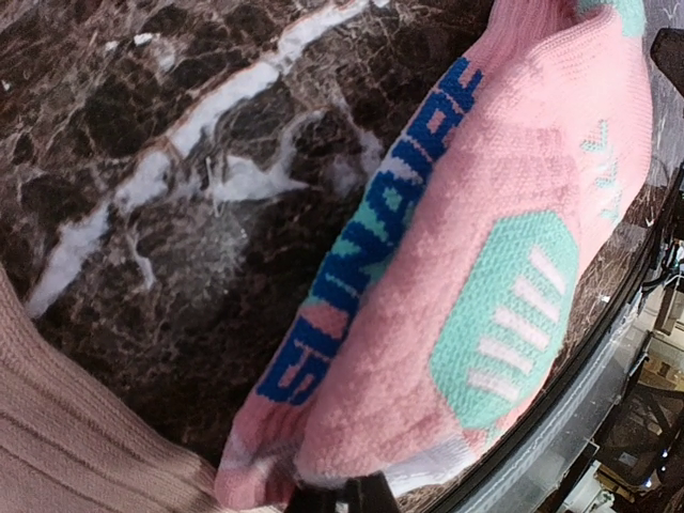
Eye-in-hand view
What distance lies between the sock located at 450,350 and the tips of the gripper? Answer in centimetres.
5 centimetres
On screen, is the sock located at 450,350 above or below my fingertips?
above
